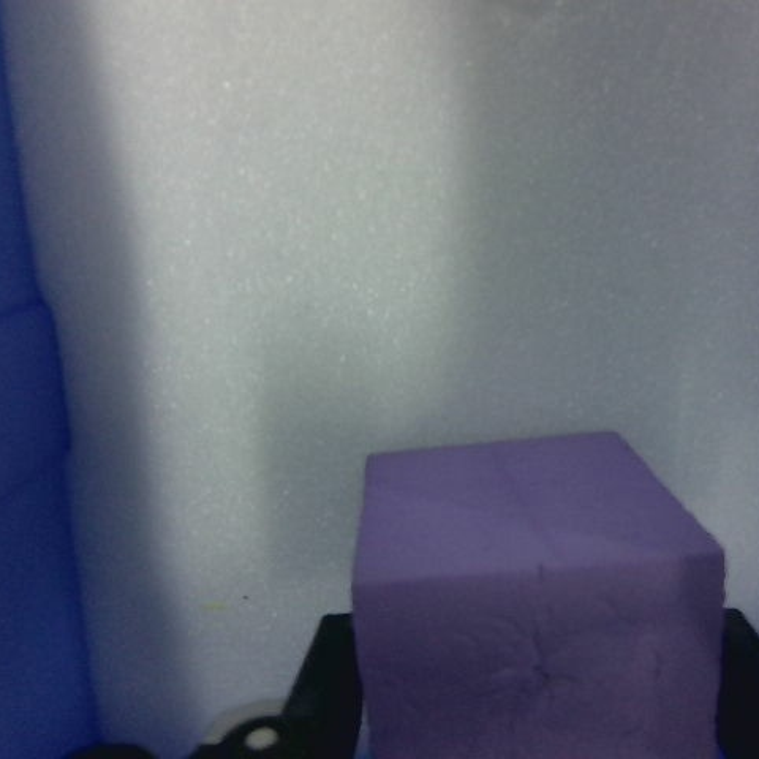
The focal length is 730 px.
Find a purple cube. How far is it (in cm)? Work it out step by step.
Pixel: (538, 589)
Edge pixels: (353, 596), (723, 596)
Size in pixels = 723 - 353 = 370 px
True size ≈ 6.5 cm
Distance = focal length · true size / size in pixels = 730 · 6.5 / 370 = 12.8 cm
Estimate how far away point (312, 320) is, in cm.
17.4
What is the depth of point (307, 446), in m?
0.18
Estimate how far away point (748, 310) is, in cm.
18.3
